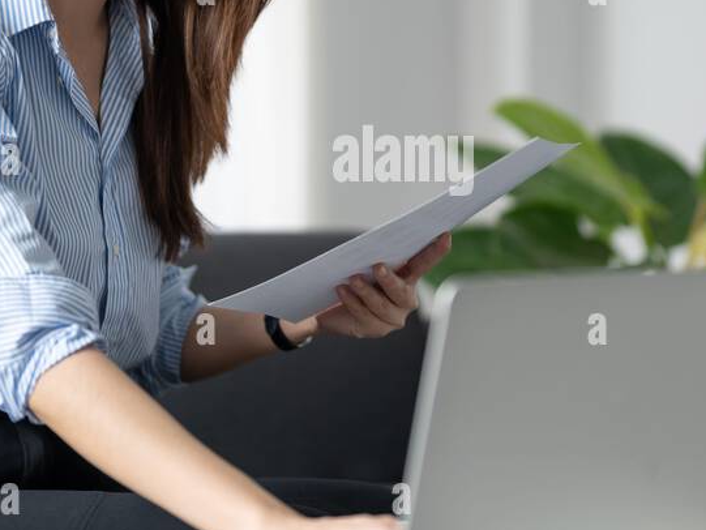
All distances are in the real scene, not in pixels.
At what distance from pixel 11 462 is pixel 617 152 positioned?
1.69 metres

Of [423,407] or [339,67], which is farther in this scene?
[339,67]

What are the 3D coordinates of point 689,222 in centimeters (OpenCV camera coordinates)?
(61, -8, 294)

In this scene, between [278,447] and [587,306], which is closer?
[587,306]

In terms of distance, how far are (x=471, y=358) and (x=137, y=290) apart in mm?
801

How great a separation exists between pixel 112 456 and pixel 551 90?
284 cm

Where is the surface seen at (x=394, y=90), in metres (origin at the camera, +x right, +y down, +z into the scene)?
(0.10, -0.40, 3.76)

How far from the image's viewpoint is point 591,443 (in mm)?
964

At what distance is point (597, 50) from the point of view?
3.86 meters

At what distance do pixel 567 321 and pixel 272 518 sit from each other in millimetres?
261

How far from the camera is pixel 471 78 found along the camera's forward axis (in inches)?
152

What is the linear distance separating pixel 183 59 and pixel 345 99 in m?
1.90

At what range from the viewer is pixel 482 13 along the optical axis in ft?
12.7

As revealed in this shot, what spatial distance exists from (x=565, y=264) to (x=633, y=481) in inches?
80.9

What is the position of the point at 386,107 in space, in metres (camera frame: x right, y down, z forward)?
(0.08, -0.36, 3.74)

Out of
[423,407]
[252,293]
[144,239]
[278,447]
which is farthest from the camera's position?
[278,447]

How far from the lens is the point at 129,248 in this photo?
64.9 inches

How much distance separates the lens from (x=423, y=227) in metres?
1.37

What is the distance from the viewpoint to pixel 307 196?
11.7ft

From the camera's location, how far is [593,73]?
388 centimetres

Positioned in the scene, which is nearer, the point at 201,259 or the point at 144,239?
the point at 144,239

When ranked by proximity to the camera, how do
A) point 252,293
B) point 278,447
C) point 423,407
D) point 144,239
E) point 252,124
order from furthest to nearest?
1. point 252,124
2. point 278,447
3. point 144,239
4. point 252,293
5. point 423,407

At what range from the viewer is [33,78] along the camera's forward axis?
5.14 ft
